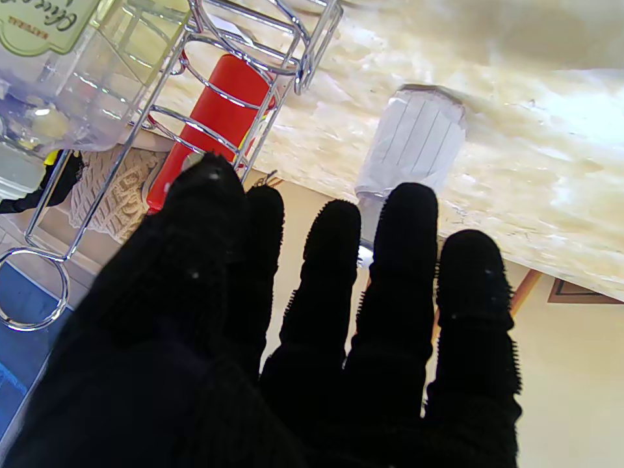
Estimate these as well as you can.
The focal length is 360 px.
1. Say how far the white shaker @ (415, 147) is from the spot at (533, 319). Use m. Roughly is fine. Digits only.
0.33
